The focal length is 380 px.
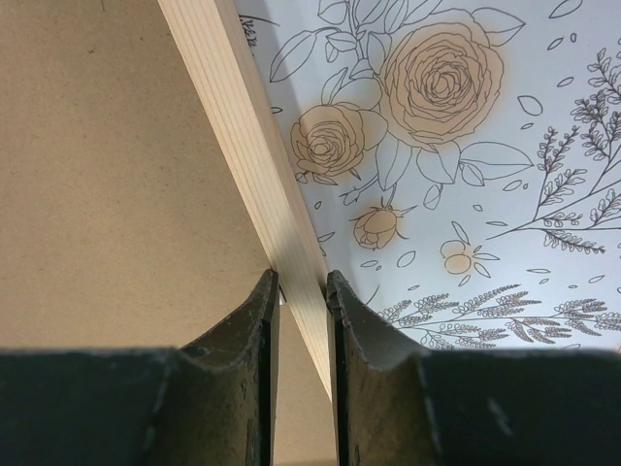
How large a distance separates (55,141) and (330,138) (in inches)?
4.13

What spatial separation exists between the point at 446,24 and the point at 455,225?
0.071 metres

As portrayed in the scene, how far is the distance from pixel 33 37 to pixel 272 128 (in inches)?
3.34

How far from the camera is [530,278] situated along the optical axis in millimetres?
158

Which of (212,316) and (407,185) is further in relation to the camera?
(212,316)

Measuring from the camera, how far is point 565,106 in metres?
0.123

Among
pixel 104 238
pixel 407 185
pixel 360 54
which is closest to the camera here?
pixel 360 54

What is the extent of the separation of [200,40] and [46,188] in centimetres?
9.5

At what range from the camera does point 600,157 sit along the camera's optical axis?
0.131 metres

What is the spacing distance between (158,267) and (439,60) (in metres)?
0.139

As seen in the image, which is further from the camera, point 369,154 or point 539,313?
point 539,313

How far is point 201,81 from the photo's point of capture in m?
0.119

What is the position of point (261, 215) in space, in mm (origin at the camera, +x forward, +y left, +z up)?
(137, 17, 7)

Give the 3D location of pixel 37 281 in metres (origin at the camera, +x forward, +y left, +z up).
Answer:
(0.181, 0.130, -0.022)

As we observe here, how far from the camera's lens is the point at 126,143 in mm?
142

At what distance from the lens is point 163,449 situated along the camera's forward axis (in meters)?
0.036

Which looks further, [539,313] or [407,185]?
[539,313]

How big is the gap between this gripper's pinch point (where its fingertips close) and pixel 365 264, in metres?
0.029

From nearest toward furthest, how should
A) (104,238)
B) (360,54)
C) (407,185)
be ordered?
(360,54)
(407,185)
(104,238)

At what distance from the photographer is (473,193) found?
141mm

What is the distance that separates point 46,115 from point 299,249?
4.17 inches

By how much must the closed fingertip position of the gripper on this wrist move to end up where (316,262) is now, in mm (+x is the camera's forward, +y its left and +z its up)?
(3, -5, 6)

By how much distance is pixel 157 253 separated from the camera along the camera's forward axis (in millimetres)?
167

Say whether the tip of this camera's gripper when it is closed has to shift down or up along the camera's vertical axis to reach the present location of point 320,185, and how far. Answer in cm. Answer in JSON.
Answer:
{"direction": "up", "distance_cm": 3.6}

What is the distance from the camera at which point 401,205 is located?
0.146m

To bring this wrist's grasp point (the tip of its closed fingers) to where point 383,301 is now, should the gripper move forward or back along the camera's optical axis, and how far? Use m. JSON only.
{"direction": "forward", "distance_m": 0.021}

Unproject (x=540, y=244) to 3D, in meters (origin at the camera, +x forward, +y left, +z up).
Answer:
(0.149, -0.092, -0.004)
